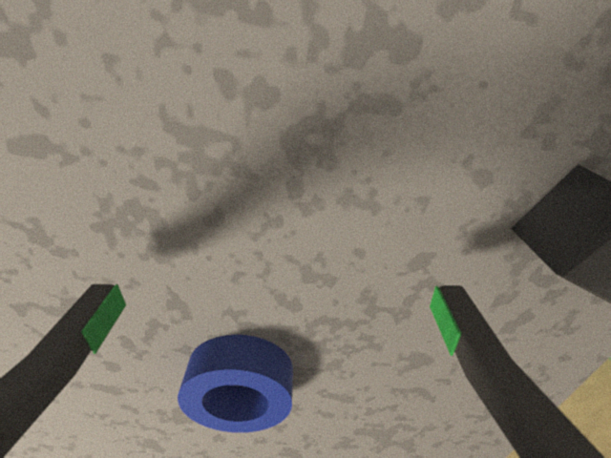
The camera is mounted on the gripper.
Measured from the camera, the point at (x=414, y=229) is 5.0 in away.
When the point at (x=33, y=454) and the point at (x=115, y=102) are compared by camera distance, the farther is the point at (x=33, y=454).
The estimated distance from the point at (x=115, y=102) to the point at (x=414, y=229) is 4.4 in.
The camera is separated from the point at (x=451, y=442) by 8.7 in.
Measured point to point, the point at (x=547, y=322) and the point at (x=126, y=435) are 9.9 in apart.
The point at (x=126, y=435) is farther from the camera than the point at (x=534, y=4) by 4.8 in.
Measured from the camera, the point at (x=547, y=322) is 6.2 in away.
